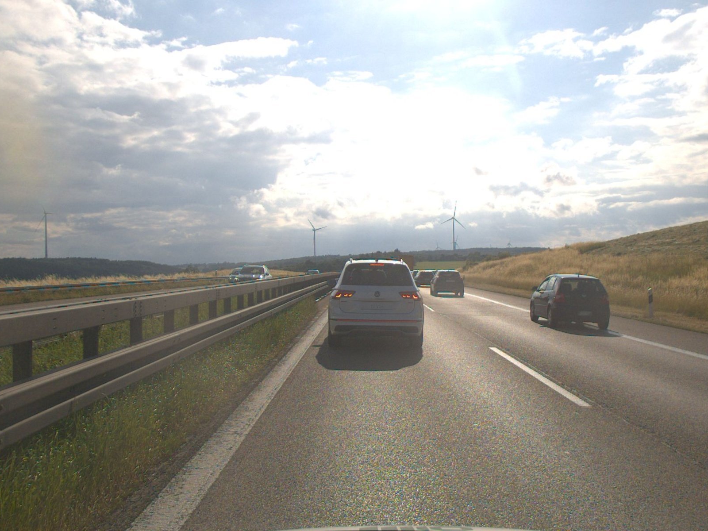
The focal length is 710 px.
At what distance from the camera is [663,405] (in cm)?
804

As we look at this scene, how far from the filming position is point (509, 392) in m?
8.85

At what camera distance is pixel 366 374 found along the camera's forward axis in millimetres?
10298

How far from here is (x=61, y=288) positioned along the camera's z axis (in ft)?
126

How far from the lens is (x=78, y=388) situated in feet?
17.2

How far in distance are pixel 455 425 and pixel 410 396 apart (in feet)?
5.31

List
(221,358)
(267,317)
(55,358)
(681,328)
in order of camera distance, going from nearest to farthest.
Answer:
(55,358)
(221,358)
(267,317)
(681,328)

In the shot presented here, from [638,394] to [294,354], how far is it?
5998 mm

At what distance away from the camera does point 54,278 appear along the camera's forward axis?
127ft

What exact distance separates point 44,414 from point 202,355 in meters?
5.02

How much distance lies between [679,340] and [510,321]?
5.55 meters

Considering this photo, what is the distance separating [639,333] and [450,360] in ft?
27.5

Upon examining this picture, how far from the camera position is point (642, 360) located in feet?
40.4

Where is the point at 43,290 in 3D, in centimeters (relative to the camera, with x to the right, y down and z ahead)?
(-1559, 121, 3644)

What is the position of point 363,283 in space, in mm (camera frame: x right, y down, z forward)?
(182, 311, 12815)

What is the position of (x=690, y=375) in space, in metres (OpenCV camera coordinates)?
(5.05, 1.57, 10.58)

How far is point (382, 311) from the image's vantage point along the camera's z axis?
12.7 meters

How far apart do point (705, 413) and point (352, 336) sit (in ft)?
21.2

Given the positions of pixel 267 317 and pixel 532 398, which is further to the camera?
pixel 267 317

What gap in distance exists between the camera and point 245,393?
8.79 m

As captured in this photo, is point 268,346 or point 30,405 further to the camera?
point 268,346

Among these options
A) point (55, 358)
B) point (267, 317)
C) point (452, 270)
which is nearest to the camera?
point (55, 358)

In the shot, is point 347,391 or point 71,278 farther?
point 71,278
